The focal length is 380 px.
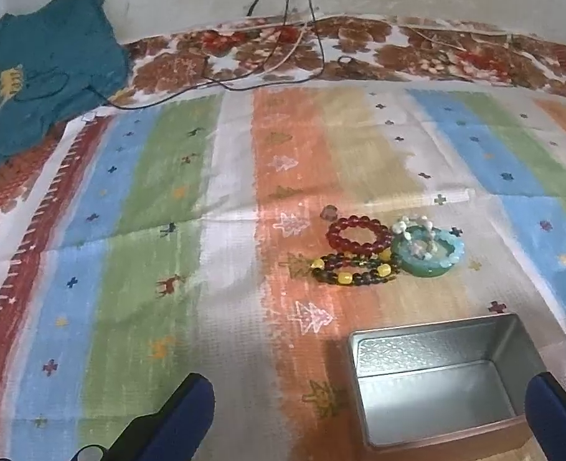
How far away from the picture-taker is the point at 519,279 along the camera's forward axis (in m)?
0.355

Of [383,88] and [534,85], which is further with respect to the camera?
[534,85]

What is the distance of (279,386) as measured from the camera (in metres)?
0.290

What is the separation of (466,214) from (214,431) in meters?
0.379

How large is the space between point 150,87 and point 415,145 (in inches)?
24.03

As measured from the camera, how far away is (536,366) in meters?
0.220

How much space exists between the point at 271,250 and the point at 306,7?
2.838 feet

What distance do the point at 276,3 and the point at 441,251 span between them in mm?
900

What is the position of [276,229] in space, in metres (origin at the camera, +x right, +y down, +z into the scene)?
(-0.007, -0.001, 0.438)

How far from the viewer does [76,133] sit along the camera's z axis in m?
0.681

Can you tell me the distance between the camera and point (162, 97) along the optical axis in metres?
0.769

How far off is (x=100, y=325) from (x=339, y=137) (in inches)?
17.12

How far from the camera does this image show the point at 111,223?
47.1cm

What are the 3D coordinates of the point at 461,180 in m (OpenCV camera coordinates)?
(0.247, -0.075, 0.493)

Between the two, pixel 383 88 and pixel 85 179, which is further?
pixel 383 88

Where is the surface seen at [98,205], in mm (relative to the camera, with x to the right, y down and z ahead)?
(-267, -41, 504)

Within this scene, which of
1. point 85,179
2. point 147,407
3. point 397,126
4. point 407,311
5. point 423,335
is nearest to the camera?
point 423,335

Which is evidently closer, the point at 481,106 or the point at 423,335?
the point at 423,335

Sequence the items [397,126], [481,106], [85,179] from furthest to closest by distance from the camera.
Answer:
[481,106] → [397,126] → [85,179]

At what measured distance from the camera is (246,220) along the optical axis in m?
0.452

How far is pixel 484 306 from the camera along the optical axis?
0.340m

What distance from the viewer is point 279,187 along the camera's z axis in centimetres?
50.3

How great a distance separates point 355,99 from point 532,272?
471 mm
